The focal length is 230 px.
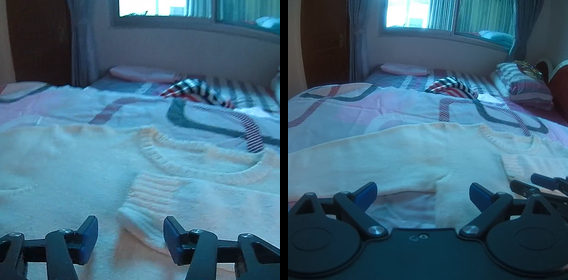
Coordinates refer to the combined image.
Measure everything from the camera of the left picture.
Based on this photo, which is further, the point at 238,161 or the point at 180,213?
the point at 238,161

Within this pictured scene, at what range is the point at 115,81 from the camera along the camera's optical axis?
1573mm

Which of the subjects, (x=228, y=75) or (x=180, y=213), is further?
(x=228, y=75)

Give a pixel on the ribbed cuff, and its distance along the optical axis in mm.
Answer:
(147,199), 184 mm

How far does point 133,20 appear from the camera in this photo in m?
1.759

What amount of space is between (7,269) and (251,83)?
75.50 inches

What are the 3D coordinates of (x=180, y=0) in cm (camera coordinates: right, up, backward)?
(36.0, 125.3, -172.9)

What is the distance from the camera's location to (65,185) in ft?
0.651

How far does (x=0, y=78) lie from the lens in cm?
214.2

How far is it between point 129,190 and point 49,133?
0.515ft

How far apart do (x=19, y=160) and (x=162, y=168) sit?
160 mm

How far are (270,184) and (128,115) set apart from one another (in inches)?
8.93

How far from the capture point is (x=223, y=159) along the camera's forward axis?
0.242 m

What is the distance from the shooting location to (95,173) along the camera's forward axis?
216 mm

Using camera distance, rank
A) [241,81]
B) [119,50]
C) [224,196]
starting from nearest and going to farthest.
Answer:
[224,196] → [241,81] → [119,50]

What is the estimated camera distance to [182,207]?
0.178m

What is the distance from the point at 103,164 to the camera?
0.753 feet

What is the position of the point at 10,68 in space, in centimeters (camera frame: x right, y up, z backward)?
(-147.4, 86.9, -223.4)
